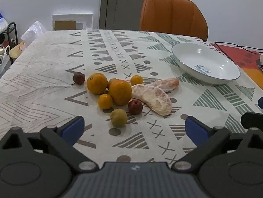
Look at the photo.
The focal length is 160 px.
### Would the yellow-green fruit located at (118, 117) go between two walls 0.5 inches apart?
No.

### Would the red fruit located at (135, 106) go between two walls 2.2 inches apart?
Yes.

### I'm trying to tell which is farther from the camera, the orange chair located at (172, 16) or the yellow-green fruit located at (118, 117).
orange chair

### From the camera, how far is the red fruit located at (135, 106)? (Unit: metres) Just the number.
0.257

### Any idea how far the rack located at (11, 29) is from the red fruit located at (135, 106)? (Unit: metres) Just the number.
1.803

